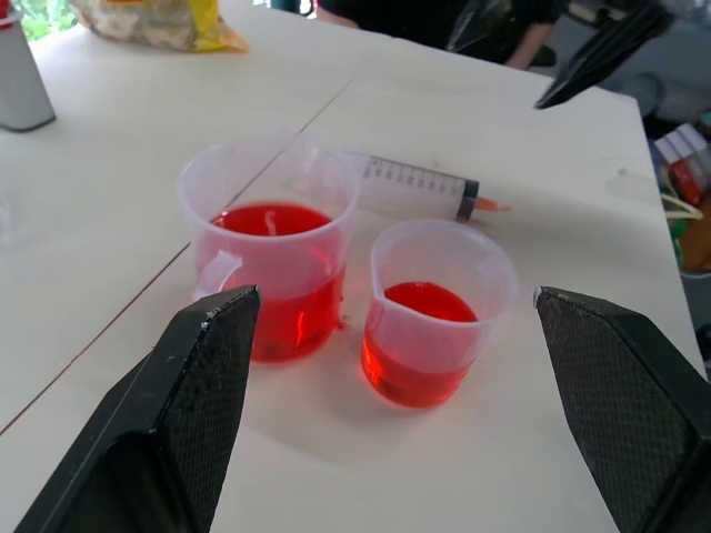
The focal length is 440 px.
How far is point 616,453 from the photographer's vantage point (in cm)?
7.1

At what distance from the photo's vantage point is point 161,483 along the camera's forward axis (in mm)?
60

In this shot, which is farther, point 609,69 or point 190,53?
point 190,53

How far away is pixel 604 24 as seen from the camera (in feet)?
0.769

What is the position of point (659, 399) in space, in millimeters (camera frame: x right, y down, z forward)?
(44, 18, 62)

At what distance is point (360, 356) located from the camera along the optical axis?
0.931ft

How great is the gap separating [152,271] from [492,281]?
22.9cm

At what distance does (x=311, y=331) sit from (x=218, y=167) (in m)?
0.109

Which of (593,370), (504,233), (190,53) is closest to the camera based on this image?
(593,370)

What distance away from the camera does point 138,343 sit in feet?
0.891

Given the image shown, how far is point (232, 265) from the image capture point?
20.5cm

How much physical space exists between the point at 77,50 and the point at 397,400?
1.848 ft

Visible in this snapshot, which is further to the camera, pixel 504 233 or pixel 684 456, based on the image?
pixel 504 233

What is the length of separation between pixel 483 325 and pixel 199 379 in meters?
0.167

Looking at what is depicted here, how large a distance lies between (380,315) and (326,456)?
0.283ft

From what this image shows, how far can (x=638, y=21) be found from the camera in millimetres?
224

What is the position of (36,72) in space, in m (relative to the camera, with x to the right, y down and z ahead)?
(-0.284, -0.178, 0.387)

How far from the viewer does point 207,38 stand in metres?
0.546

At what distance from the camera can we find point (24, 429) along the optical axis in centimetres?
23.1

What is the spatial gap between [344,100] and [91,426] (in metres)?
0.512

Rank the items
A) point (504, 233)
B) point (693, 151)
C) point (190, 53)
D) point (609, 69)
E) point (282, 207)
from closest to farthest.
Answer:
point (609, 69) < point (282, 207) < point (504, 233) < point (190, 53) < point (693, 151)

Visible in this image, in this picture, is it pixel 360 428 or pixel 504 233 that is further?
pixel 504 233

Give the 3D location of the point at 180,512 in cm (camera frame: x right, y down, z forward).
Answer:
(-2.5, 3.5, 6.3)
